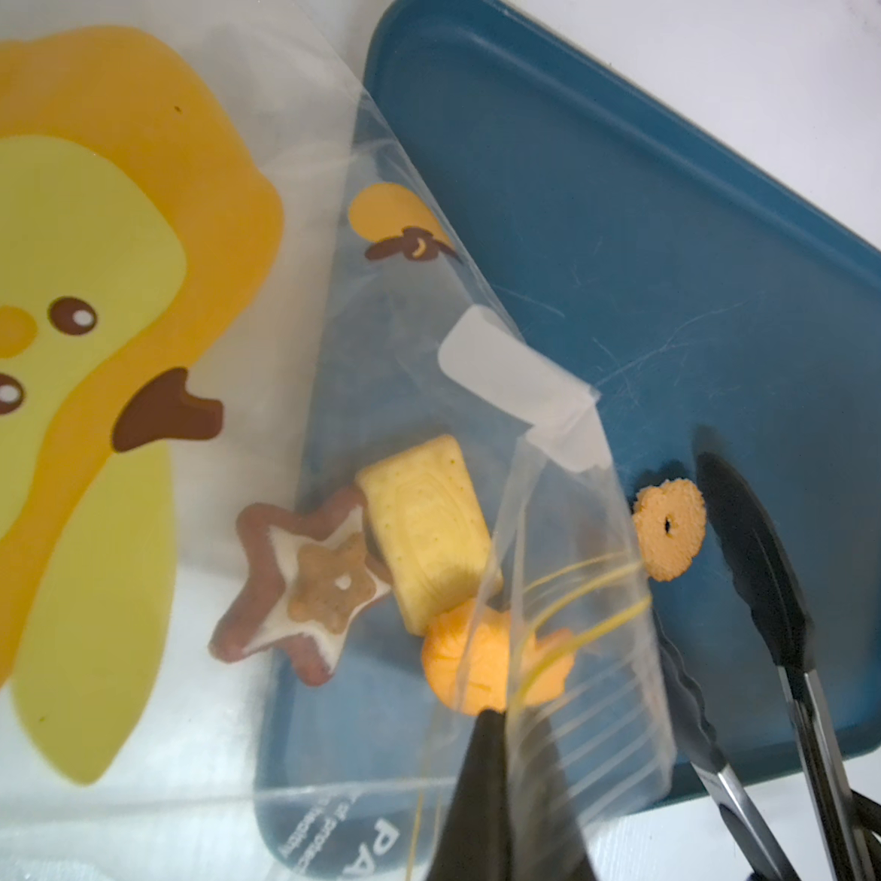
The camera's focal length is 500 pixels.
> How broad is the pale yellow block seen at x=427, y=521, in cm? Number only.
3.4
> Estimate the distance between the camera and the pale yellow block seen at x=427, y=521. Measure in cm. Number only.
16.3
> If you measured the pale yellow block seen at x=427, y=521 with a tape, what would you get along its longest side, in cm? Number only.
5.0
